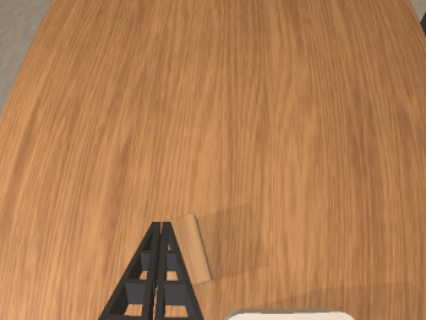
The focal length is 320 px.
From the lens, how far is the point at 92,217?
0.877 ft

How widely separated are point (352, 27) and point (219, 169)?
23.2 cm

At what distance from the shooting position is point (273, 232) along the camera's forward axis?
254mm

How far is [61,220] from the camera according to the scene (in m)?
0.268

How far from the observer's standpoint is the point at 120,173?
28.1 cm

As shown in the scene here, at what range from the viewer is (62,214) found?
269 millimetres

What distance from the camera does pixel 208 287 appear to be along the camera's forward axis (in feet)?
0.790

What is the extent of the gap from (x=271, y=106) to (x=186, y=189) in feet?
0.360

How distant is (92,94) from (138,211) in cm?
13.8

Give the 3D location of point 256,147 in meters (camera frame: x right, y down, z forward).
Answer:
(0.038, -0.011, 0.282)

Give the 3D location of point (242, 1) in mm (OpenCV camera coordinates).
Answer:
(37, -188, 353)

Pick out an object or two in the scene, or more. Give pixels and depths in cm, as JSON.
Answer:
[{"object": "block", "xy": [191, 249], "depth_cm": 22.6}]

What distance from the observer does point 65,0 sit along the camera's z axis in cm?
38.5

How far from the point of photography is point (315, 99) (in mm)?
296

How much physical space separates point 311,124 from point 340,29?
5.36 inches
